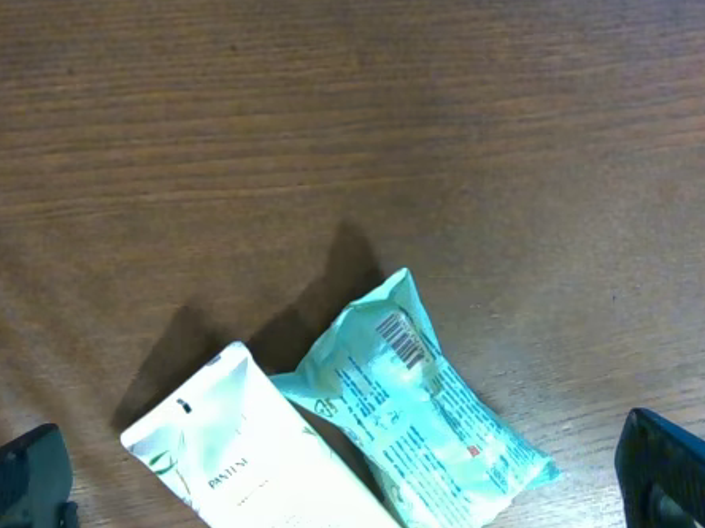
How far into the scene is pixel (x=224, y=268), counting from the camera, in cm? 23.0
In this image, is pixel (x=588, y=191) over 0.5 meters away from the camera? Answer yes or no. No
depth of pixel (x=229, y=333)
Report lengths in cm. 23.4
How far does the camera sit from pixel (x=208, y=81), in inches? 8.6
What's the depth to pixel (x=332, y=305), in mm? 241
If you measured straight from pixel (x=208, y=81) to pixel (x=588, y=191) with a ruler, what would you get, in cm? 18.7
